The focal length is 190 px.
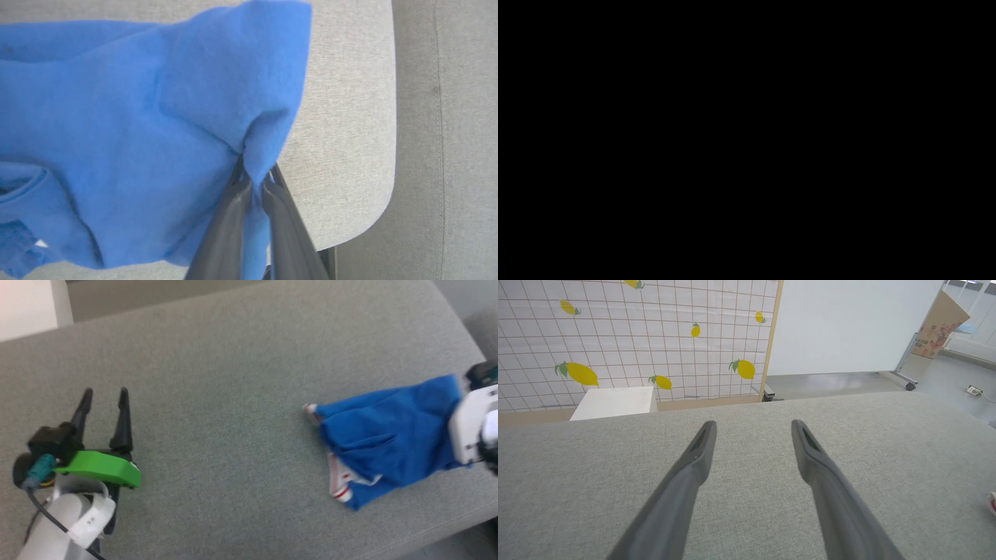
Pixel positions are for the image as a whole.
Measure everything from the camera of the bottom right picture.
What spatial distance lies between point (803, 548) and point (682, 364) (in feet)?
2.319

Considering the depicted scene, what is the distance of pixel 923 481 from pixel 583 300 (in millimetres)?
849

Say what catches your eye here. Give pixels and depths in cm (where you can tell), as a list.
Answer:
- cardboard box (938, 326)
- lemon-print grid wall (614, 338): 60.2 cm
- white box (614, 403): 63.0 cm

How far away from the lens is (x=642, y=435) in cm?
23.7

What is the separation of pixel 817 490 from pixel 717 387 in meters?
0.784

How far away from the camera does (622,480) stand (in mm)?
179

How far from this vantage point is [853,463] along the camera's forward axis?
0.229 m

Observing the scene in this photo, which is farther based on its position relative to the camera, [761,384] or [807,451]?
[761,384]

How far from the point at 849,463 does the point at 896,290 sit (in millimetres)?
1296

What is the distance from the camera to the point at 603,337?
590 millimetres

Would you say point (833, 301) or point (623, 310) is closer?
point (623, 310)

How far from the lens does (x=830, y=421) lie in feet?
0.998

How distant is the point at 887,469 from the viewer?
227 millimetres

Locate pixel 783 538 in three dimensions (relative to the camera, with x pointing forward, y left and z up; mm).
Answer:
(152, -31, -104)

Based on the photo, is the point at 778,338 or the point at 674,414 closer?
the point at 674,414

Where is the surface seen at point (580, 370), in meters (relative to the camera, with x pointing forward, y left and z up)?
(0.625, 0.566, 0.141)

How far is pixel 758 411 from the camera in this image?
31.0 centimetres

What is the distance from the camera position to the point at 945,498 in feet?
0.652
